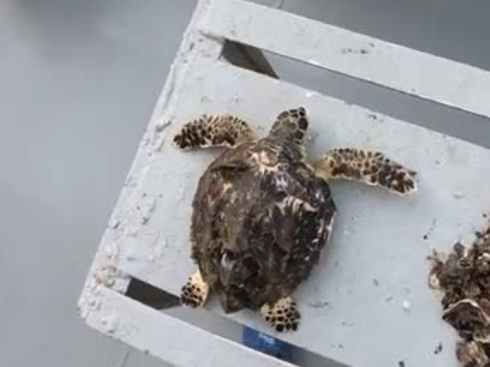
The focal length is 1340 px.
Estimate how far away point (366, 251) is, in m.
1.41
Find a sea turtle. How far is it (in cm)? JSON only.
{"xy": [269, 211], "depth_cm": 138.1}
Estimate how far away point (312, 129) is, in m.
1.45
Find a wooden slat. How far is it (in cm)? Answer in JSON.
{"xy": [463, 86], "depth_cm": 141.6}
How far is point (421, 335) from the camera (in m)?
1.39
